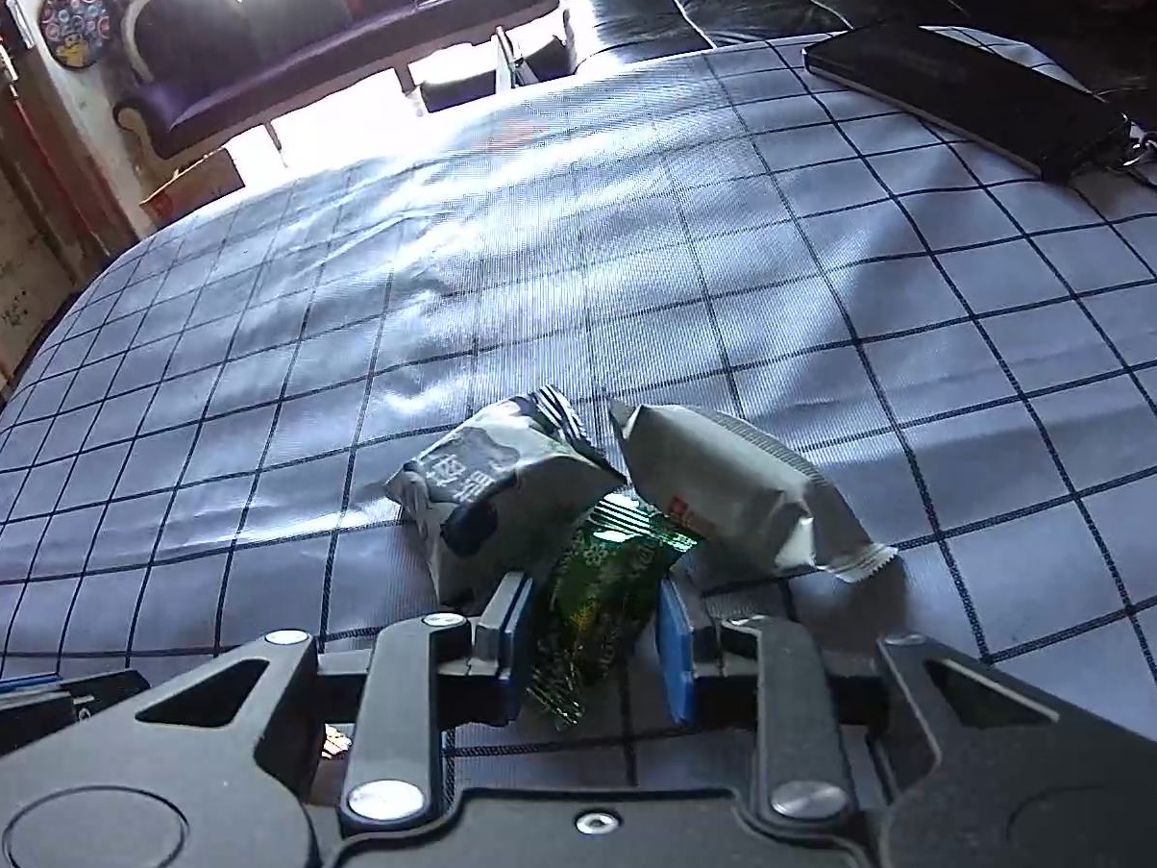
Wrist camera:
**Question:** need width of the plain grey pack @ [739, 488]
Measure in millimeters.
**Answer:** 25 mm

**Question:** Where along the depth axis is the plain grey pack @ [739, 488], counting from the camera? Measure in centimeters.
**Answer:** 15.0 cm

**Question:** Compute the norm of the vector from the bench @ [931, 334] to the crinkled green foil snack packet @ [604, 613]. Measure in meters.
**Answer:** 0.128 m

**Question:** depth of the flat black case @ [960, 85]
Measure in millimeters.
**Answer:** 266 mm

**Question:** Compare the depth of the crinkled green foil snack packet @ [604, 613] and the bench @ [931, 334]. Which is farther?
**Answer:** The bench

